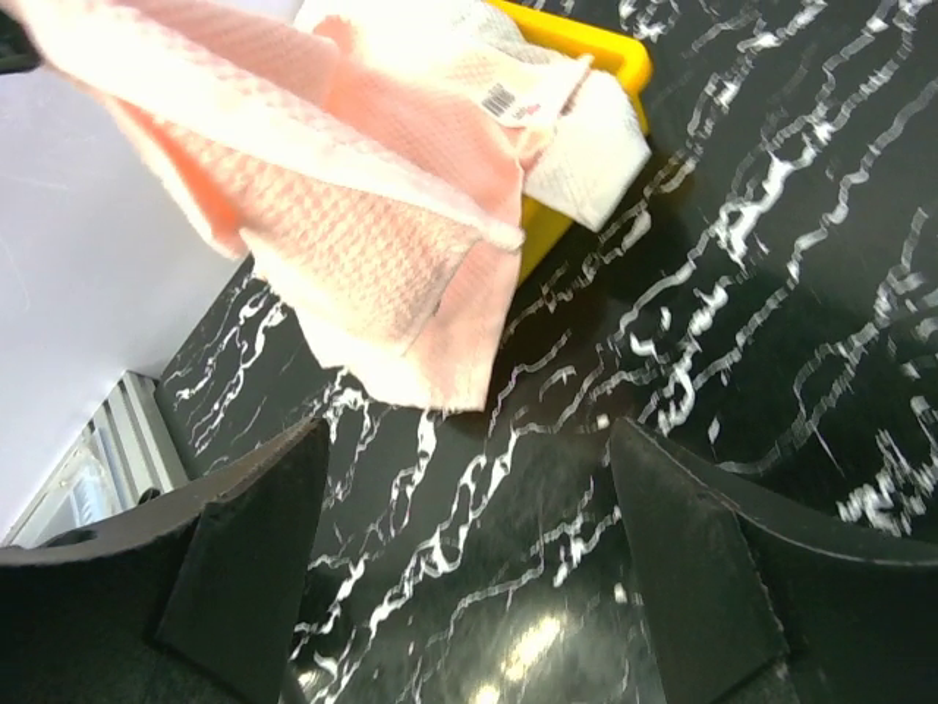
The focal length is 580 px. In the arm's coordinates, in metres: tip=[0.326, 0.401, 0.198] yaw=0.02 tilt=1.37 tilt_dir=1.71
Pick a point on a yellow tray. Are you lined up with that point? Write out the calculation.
Yellow tray: at (617, 55)
Going straight down, the gripper lands at: (658, 532)
Error right in the image: about 0.035 m (measured in the arm's xy plane; from this camera angle, the point appears left of the landing spot)
Error up in the image: about 0.250 m
Image right, in the arm's axes = (cos(yaw), sin(yaw)) = (cos(0.02), sin(0.02)) = (1.000, 0.020)
Image up, in the arm's axes = (-sin(yaw), cos(yaw)) = (-0.020, 1.000)
Move = error right * image right + error up * image up = 0.035 * (1.000, 0.020) + 0.250 * (-0.020, 1.000) = (0.030, 0.251) m
Target = tip + move = (0.326, 0.401) + (0.030, 0.251) = (0.356, 0.652) m
Distance to move = sqrt(0.030^2 + 0.251^2) = 0.253 m
Lined up (within 0.02 m)? 0.253 >= 0.02, so no
